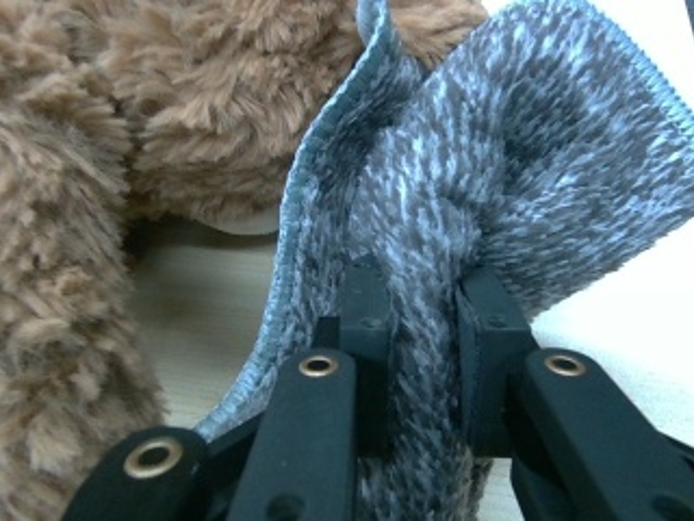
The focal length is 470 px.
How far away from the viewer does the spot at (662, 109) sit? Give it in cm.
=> 8.7
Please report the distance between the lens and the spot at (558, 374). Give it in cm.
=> 6.9
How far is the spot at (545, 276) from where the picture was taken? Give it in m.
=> 0.102
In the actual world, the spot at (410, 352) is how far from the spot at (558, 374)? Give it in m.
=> 0.027
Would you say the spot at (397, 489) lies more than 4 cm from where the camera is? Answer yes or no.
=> yes
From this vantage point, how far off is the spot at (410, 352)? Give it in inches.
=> 3.4
